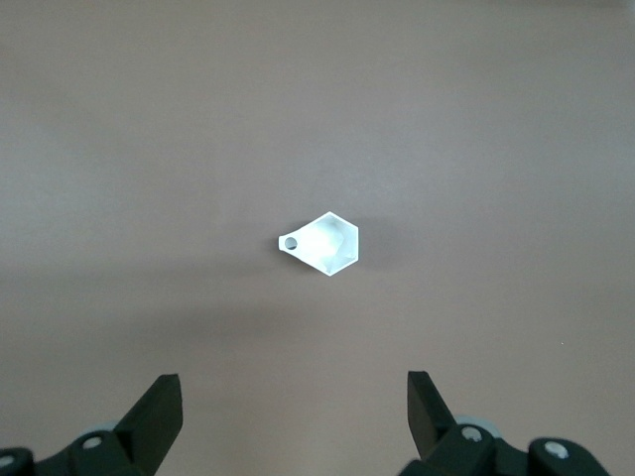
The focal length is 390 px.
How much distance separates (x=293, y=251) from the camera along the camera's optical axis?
529 mm

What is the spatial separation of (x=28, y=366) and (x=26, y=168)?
0.321 m

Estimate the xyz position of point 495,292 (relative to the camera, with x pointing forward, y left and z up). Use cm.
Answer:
(63.0, -28.9, -8.7)

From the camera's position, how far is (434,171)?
2.010 ft

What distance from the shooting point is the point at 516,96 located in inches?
23.88

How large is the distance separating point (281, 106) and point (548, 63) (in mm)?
429

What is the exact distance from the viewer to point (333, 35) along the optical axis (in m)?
0.593

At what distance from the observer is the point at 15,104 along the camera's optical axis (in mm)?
590

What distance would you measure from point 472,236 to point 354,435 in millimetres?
386

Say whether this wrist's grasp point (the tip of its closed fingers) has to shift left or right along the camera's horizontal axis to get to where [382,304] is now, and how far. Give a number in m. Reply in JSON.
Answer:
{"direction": "right", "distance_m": 0.113}

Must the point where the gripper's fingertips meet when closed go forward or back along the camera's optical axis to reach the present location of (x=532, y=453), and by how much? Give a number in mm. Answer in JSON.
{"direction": "back", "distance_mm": 68}

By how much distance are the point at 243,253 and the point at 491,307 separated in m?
0.416

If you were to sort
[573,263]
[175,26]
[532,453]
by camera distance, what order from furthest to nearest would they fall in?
[573,263], [175,26], [532,453]

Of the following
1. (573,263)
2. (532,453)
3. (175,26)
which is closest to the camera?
(532,453)

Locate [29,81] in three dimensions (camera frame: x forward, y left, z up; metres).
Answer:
(0.588, 0.449, 0.244)

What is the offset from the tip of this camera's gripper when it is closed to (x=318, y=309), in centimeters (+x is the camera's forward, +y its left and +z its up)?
(46.2, -0.9, -5.5)

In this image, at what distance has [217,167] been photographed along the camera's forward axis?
0.604m

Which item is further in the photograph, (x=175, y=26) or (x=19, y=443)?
(x=19, y=443)

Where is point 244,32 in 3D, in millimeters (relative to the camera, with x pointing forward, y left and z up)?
(589, 117, 321)

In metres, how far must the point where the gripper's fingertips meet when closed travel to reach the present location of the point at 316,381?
0.502

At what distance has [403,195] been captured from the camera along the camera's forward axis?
2.017ft

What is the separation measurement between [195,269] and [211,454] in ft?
1.034

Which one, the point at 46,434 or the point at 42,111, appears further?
the point at 46,434

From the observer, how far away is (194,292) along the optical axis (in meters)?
0.619

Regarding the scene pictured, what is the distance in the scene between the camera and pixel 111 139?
597 mm

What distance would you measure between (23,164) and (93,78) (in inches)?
6.87

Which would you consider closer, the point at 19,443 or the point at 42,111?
the point at 42,111
